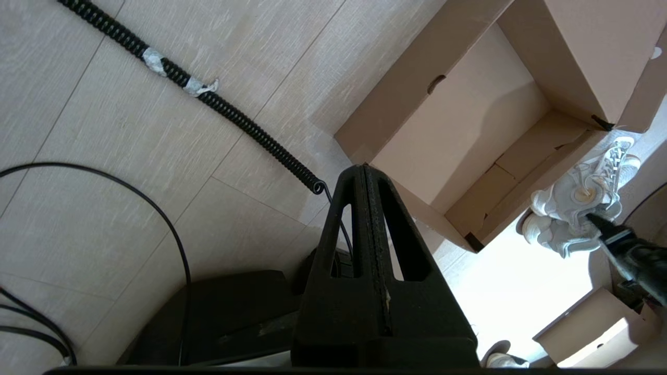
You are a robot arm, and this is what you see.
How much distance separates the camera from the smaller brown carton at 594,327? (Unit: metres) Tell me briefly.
Depth: 1.079 m.
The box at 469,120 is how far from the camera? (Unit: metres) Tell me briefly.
That's 0.620 m.
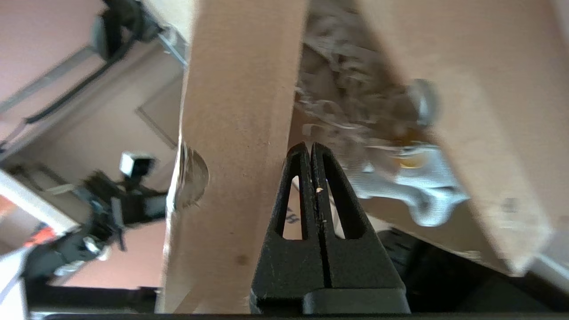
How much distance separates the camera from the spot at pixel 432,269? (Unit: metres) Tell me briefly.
Depth: 0.409 m.
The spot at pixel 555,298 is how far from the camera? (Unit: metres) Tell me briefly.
That's 0.366 m.
